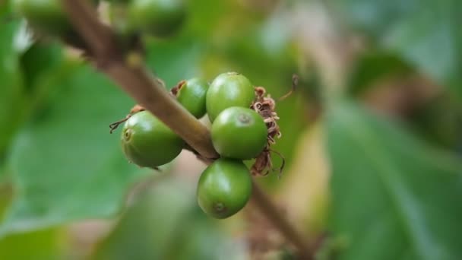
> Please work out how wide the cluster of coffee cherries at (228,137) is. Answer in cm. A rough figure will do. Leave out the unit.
4
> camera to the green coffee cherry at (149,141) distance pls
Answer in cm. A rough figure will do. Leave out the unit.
17
